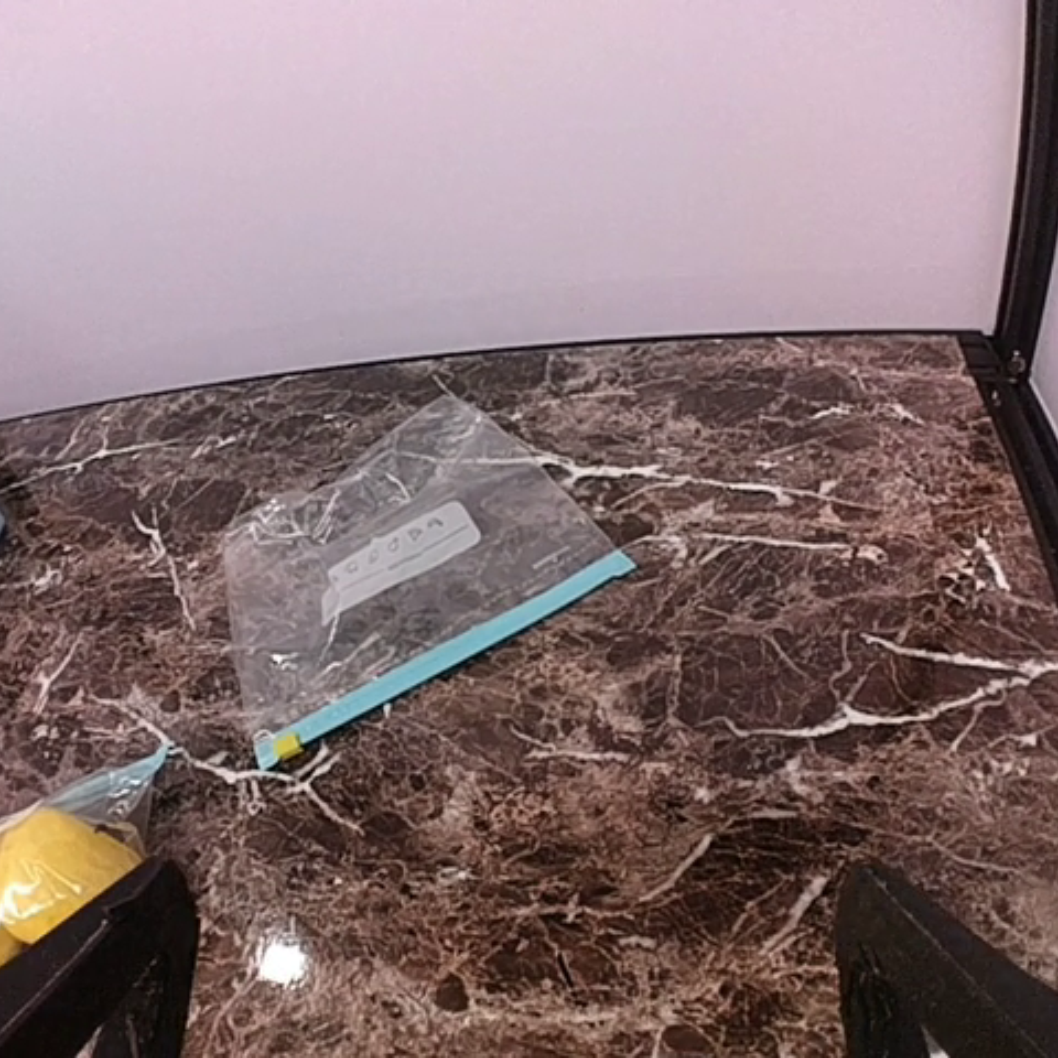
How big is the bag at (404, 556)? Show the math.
Actual size ≈ 22.1 cm
Edges: (234, 651), (548, 477)
Size in the image = sqrt((548 - 234)^2 + (651 - 477)^2) = 359 px
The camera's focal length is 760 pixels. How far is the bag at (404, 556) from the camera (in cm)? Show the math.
Depth = focal length * actual size / size in the image = 760 * 22.1 / 359 = 46.8 cm
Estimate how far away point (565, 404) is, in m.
0.531
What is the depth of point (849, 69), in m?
0.407
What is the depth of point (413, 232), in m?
0.562
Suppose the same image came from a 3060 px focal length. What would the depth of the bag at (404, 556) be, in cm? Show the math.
Depth = focal length * actual size / size in the image = 3060 * 22.1 / 359 = 188.4 cm
